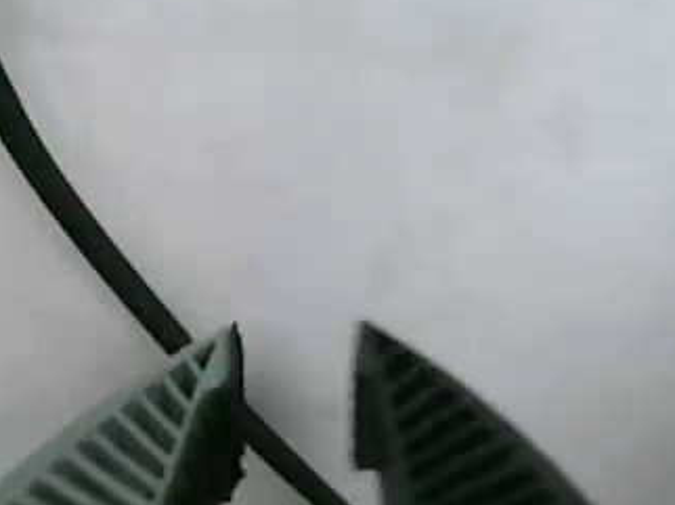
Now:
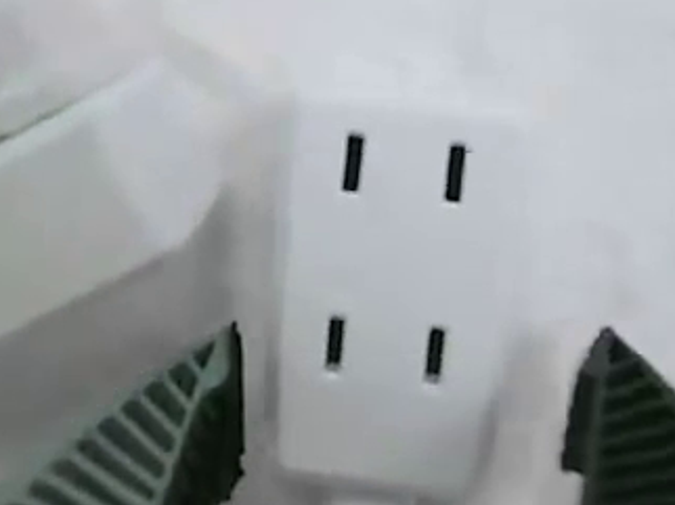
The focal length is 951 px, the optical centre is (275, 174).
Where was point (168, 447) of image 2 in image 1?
on the gripper
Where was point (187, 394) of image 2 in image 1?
on the gripper
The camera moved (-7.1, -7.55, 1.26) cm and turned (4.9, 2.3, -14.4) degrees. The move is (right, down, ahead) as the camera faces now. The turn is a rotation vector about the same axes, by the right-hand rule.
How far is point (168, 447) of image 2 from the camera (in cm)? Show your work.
In image 1: it moves with the camera, so can't triangulate
Estimated depth ≈ 10.8 cm
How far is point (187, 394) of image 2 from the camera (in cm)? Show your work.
In image 1: it moves with the camera, so can't triangulate
Estimated depth ≈ 11.6 cm
